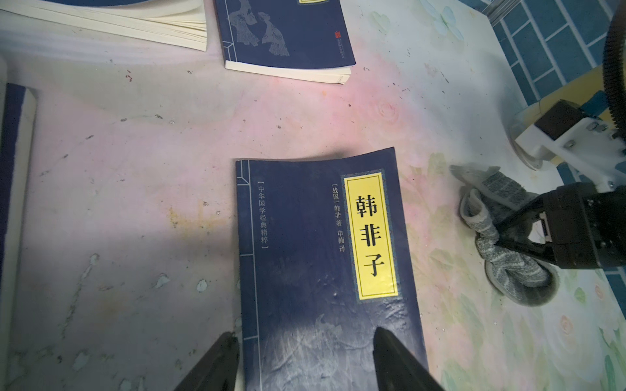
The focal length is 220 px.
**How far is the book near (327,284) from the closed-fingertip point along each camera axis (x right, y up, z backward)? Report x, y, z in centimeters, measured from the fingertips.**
1.5, -0.2, -6.5

